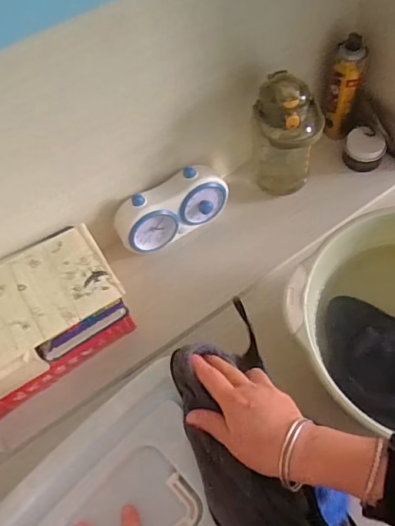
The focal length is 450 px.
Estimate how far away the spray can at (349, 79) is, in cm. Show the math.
Opposite edges: (357, 33), (329, 137)
Real size ~ 17.2 cm
Apparent size = sqrt((357 - 329)**2 + (137 - 33)**2) = 108 px
Distance from the camera = focal length * real size / apparent size = 450 * 17.2 / 108 = 71.7 cm
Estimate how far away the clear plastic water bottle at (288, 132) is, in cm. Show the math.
Opposite edges: (285, 70), (285, 195)
Real size ~ 18.5 cm
Apparent size = 195 - 70 = 125 px
Distance from the camera = focal length * real size / apparent size = 450 * 18.5 / 125 = 66.6 cm
